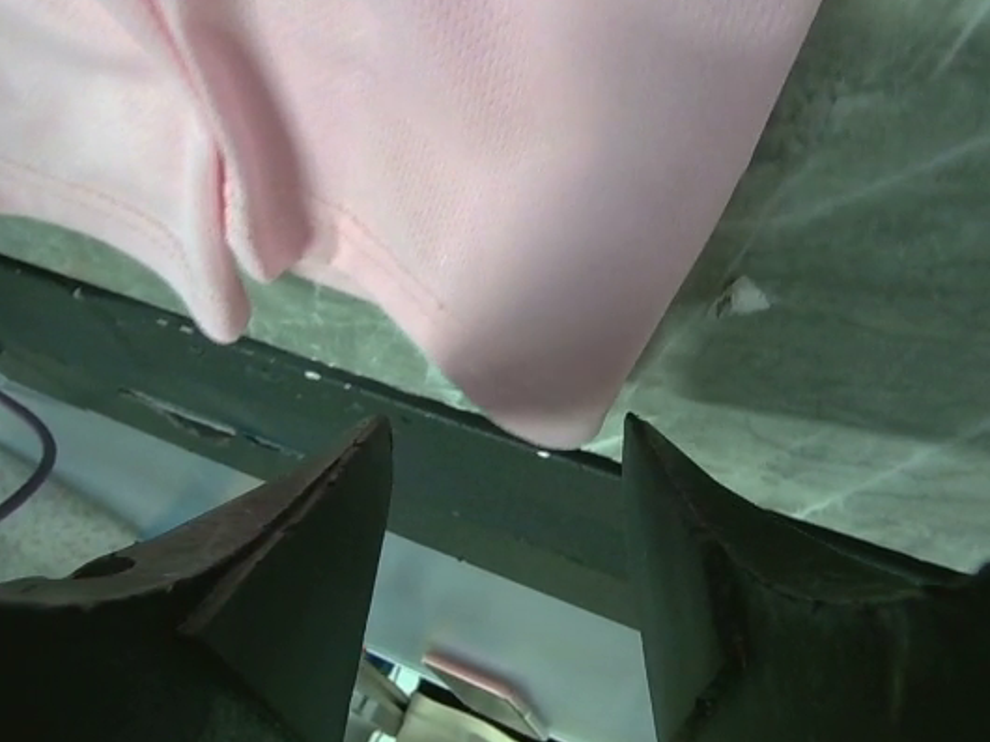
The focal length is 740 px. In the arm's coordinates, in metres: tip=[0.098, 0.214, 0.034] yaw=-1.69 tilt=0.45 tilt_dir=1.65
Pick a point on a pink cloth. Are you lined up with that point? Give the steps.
Pink cloth: at (480, 116)
Spot straight below the gripper: (511, 420)
Offset right in the image ≈ -0.010 m
Offset up in the image ≈ 0.061 m
Image right, in the arm's axes = (cos(yaw), sin(yaw)) = (cos(-1.69), sin(-1.69)) = (-0.119, -0.993)
Image up, in the arm's axes = (-sin(yaw), cos(yaw)) = (0.993, -0.119)
Move = offset right × image right + offset up × image up = -0.010 × (-0.119, -0.993) + 0.061 × (0.993, -0.119) = (0.062, 0.003) m
New position = tip + move = (0.098, 0.214) + (0.062, 0.003) = (0.160, 0.217) m
Length of the move = √(0.062² + 0.003²) = 0.062 m
Lined up (within 0.02 m)? 0.062 ≥ 0.02, so no
